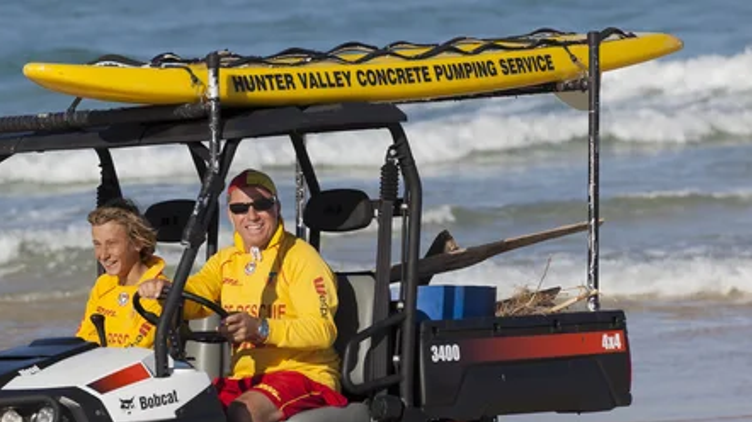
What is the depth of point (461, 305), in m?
17.656
